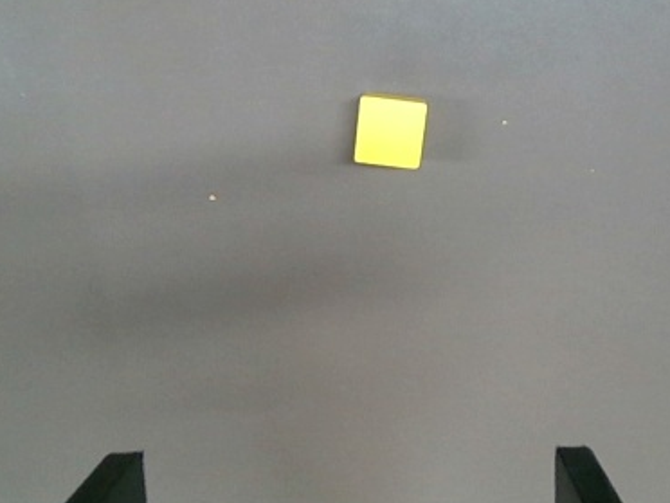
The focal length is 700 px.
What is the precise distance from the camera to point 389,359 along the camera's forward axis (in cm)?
61.5

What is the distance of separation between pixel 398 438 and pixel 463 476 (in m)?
0.071

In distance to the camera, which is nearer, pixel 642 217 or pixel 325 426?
pixel 642 217

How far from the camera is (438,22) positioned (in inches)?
20.76

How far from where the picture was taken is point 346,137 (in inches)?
22.11

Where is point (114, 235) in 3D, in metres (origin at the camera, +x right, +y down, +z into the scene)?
(-0.185, -0.015, 0.606)

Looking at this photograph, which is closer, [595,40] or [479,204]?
[595,40]

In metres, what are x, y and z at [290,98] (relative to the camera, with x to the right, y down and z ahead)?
(-0.035, -0.123, 0.557)

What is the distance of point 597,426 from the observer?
24.19 inches

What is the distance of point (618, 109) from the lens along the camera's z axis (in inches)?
20.92

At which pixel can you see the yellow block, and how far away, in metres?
[389,132], 0.509 metres

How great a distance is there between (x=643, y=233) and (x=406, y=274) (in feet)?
0.660

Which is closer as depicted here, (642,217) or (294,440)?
(642,217)

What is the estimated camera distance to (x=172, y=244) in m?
0.603

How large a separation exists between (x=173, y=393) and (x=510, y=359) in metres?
0.300

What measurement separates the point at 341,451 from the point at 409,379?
9.5 cm

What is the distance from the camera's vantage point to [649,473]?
62.3 cm

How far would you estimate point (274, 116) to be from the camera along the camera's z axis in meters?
0.563
